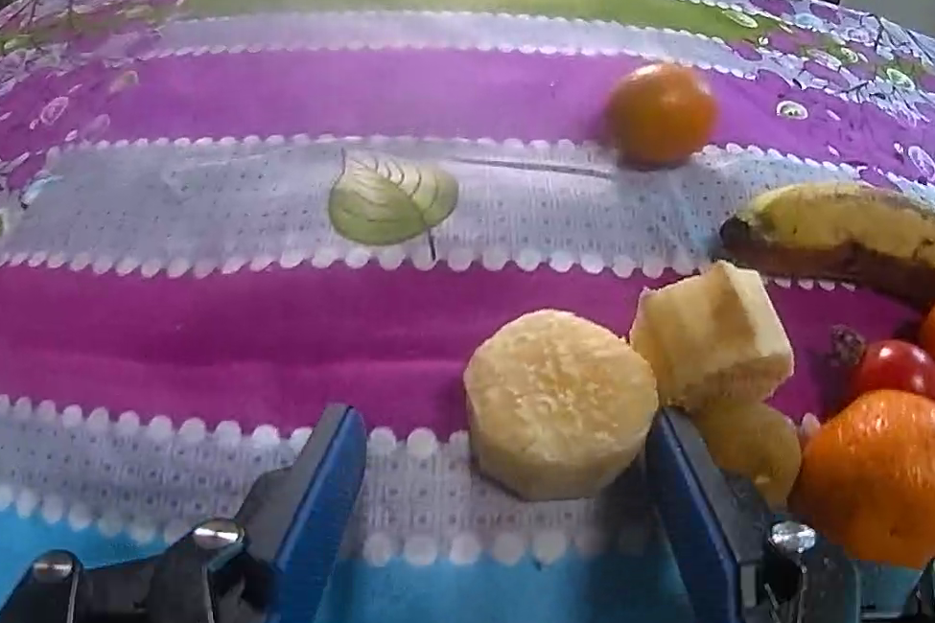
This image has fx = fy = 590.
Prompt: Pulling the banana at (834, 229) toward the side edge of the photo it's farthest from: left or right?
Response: Left.

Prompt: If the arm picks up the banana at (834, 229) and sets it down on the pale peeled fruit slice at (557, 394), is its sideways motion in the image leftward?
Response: Yes.

